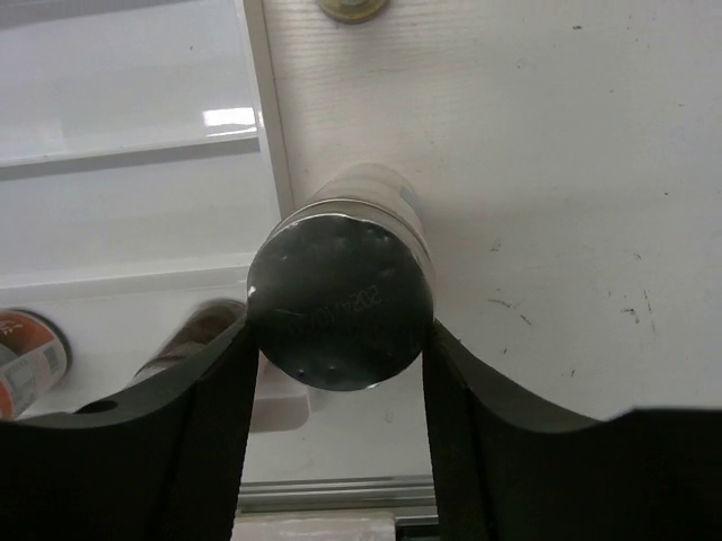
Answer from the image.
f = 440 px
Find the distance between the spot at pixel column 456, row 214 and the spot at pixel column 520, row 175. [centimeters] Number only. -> 4.3
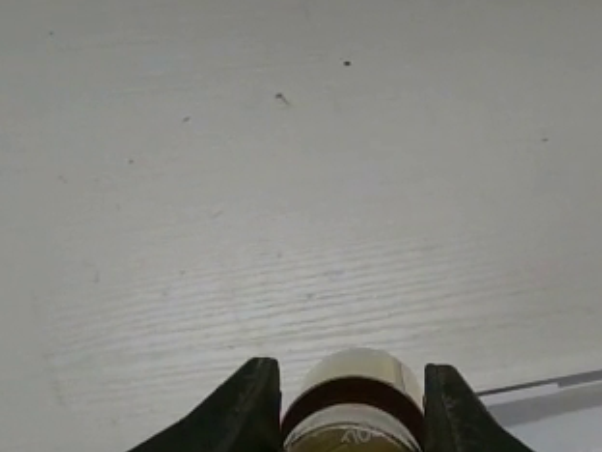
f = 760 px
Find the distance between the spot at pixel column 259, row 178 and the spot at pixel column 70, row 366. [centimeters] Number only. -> 13.7
